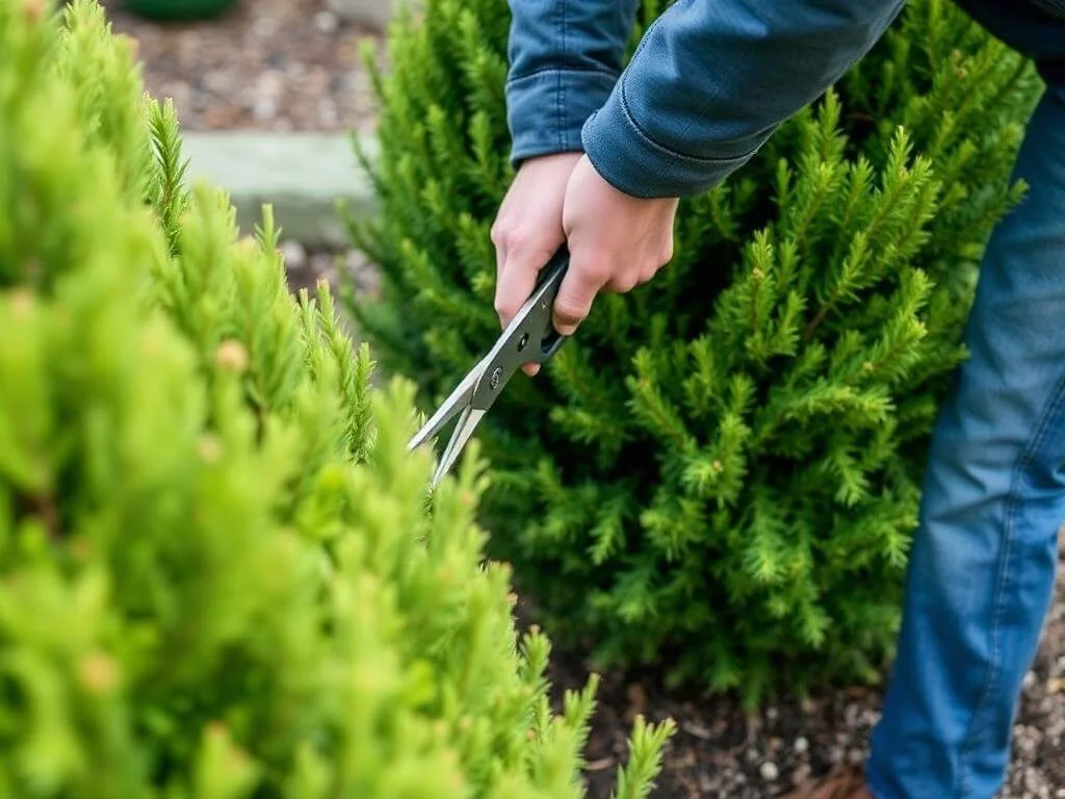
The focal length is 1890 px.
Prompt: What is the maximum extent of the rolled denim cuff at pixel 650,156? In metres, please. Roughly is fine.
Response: 0.1

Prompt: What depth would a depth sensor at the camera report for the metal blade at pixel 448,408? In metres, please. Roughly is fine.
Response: 1.5

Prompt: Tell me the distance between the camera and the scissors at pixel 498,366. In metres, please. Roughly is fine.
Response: 1.6

